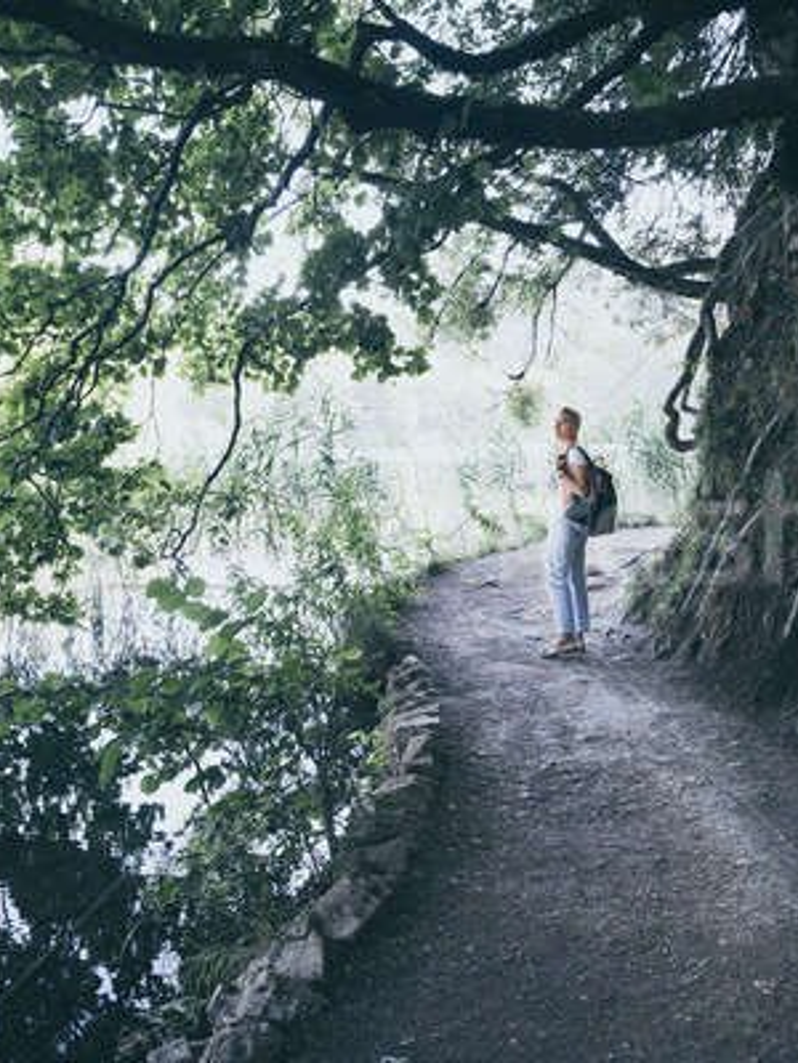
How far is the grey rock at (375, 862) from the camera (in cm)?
385.9
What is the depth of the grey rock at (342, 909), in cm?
353.2
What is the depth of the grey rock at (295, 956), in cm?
328.5
